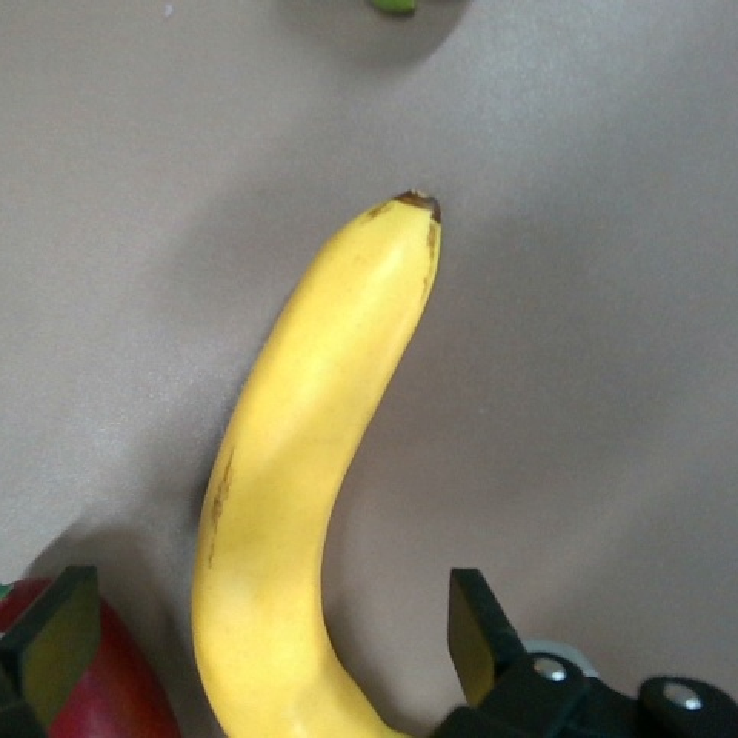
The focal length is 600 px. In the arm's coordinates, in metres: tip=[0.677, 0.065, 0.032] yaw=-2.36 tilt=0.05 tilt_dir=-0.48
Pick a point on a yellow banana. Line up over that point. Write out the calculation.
Yellow banana: pixel (277, 683)
Where the gripper would land: (273, 600)
Offset right in the image ≈ 0.000 m
Offset up in the image ≈ -0.025 m
Image right, in the arm's axes = (cos(yaw), sin(yaw)) = (cos(-2.36), sin(-2.36)) = (-0.710, -0.704)
Image up, in the arm's axes = (-sin(yaw), cos(yaw)) = (0.704, -0.710)
Move = offset right · image right + offset up · image up = 0.000 · (-0.710, -0.704) + (-0.025) · (0.704, -0.710) = (-0.018, 0.018) m
Target = tip + move = (0.677, 0.065) + (-0.018, 0.018) = (0.659, 0.083) m
Length of the move = √((-0.018)² + 0.018²) = 0.025 m
Lined up before moving (within 0.02 m)? 0.025 ≥ 0.02, so no
